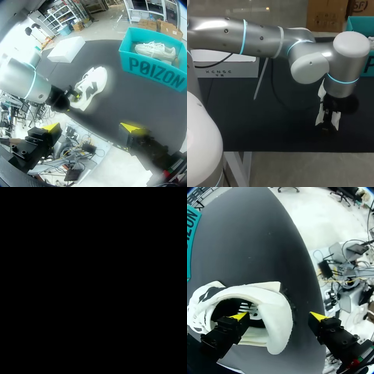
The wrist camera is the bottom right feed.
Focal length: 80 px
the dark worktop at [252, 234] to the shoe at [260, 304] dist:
7in.
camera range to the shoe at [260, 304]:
3in.
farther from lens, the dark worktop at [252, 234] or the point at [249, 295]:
The dark worktop at [252, 234].
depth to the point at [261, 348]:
7in.
